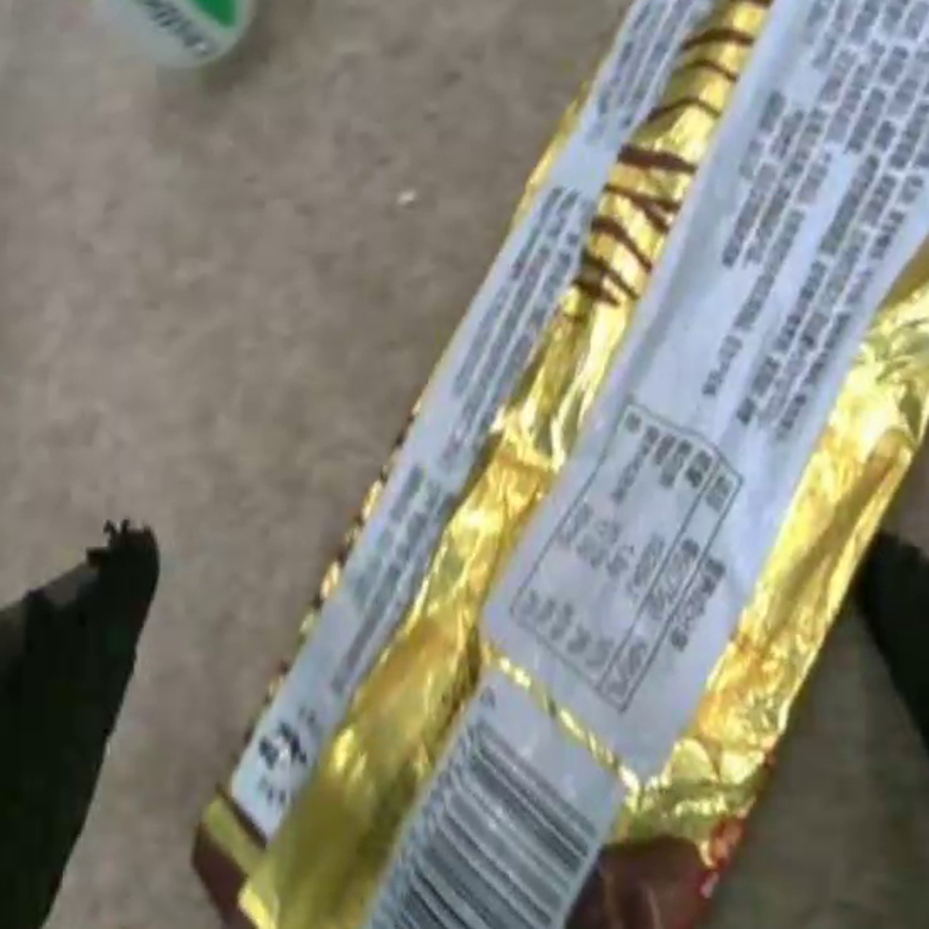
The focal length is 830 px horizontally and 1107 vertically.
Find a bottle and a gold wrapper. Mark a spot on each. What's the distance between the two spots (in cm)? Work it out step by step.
Bottle: at (183, 4), depth ≈ 18.1 cm
Gold wrapper: at (312, 884), depth ≈ 13.3 cm
Offset across the image ≈ 13.5 cm
Depth offset = 18.1 − 13.3 = 4.8 cm
Straight-line distance = √(offset across the image² + depth offset²) = √(13.5² + 4.8²) = 14.3 cm
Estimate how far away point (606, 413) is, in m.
0.131
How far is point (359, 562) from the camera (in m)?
0.145
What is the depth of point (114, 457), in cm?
18.2
